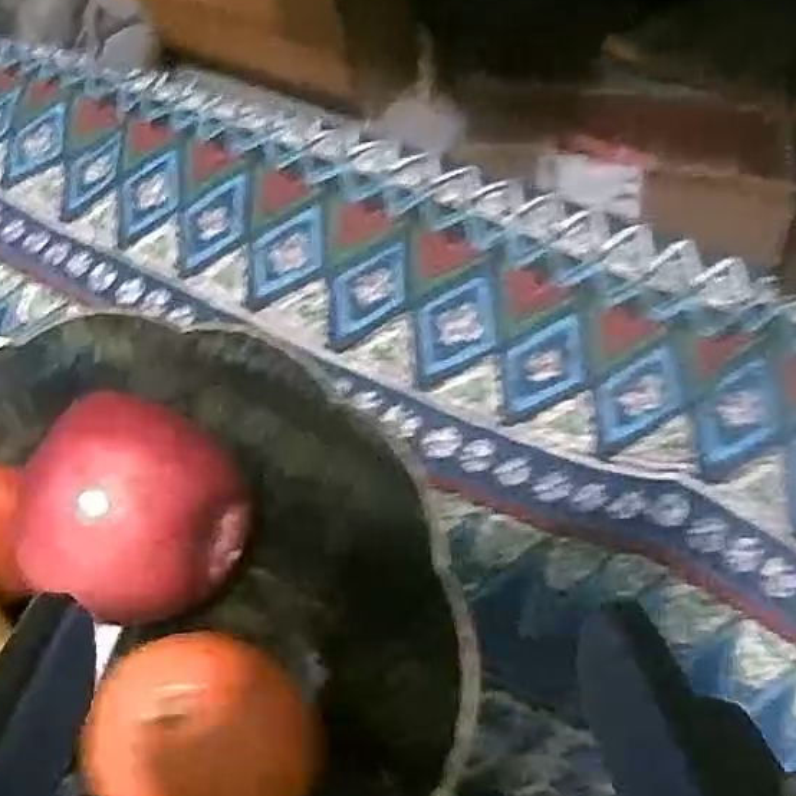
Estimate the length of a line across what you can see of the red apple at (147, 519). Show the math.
Physical size ≈ 7.0 cm
Edge pixels: (23, 465), (239, 560)
Apparent size = √((239 − 23)² + (560 − 465)²) = 236 px
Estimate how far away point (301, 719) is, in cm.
22.0
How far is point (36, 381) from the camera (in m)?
0.307
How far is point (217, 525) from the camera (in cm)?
25.4
